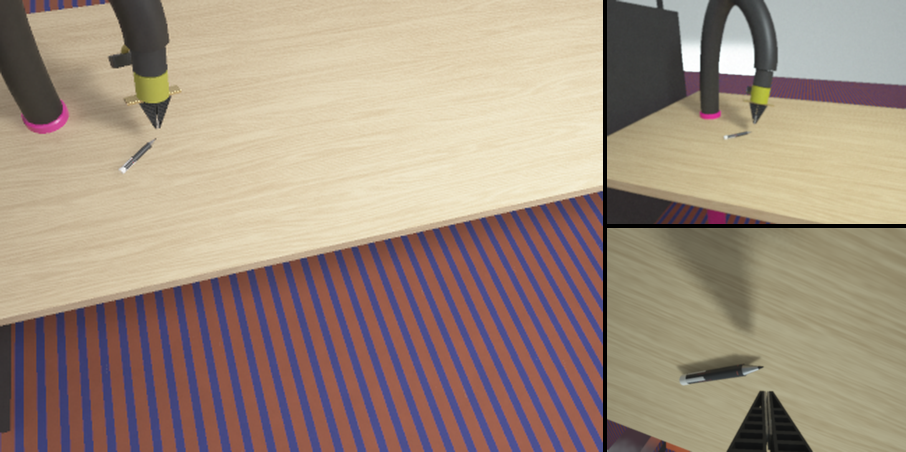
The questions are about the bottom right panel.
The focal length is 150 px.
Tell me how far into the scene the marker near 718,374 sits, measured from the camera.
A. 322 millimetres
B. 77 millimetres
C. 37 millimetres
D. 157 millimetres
D
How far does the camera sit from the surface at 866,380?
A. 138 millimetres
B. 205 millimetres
A
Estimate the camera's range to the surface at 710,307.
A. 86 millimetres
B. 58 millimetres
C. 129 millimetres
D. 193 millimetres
C
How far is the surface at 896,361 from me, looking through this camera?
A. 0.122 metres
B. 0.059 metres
A
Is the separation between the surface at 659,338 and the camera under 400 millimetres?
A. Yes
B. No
A
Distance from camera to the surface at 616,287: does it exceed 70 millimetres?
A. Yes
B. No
A
